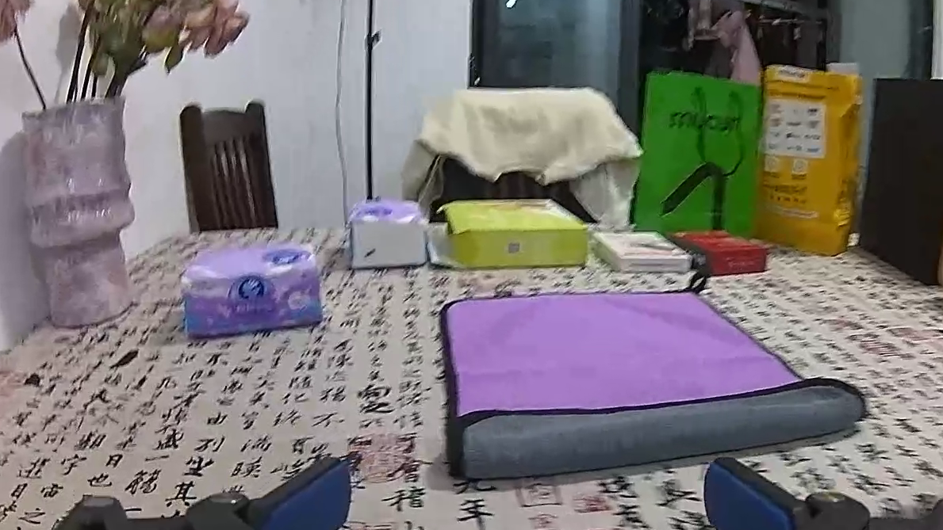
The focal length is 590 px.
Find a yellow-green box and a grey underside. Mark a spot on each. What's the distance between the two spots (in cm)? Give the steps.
Yellow-green box: pixel (490, 234), depth ≈ 72.9 cm
Grey underside: pixel (516, 442), depth ≈ 34.1 cm
Difference in the image plane ≈ 18.0 cm
Depth difference = 72.9 - 34.1 = 38.8 cm
Total distance = √(difference in the image plane² + depth difference²) = √(18.0² + 38.8²) = 42.8 cm
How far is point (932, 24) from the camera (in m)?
2.288
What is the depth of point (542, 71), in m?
2.276
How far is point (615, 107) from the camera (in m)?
2.349
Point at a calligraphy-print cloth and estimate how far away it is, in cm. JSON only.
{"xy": [151, 417], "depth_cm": 36.6}
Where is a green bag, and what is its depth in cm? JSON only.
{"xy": [701, 124], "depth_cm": 84.8}
